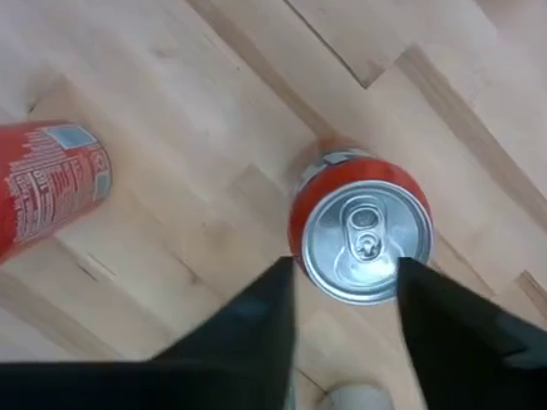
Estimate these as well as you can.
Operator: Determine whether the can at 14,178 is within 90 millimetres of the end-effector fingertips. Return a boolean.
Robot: false
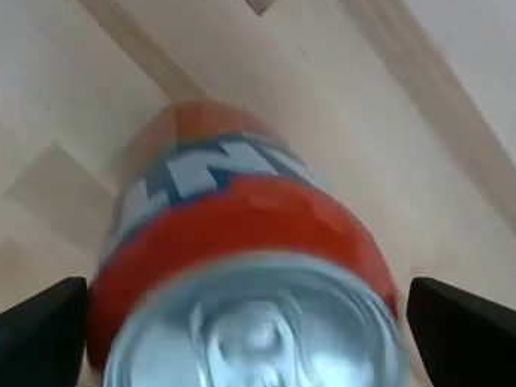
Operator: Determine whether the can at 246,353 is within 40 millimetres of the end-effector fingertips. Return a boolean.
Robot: true
